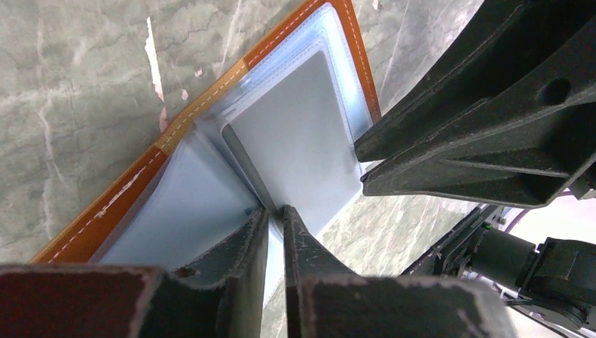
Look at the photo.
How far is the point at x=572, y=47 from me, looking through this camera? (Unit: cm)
10.3 centimetres.

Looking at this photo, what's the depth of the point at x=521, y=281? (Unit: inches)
14.7 inches.

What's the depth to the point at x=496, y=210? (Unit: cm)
45.5 centimetres.

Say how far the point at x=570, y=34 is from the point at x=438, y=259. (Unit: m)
0.285 metres.

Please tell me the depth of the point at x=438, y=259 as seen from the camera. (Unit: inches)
14.2 inches.

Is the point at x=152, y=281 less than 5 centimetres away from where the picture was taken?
Yes.

